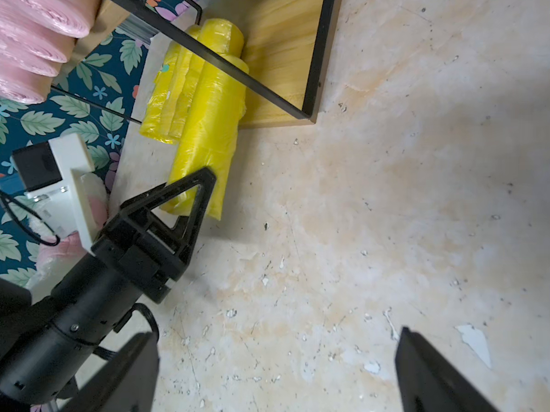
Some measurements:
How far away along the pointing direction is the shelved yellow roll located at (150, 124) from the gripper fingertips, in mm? 338 mm
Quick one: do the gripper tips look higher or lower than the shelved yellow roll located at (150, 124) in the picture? lower
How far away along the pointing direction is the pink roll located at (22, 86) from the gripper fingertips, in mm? 217 mm
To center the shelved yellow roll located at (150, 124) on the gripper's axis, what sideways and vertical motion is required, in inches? left by 6.4 in, down by 1.7 in
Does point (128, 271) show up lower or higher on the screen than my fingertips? higher
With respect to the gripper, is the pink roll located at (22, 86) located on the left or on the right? left
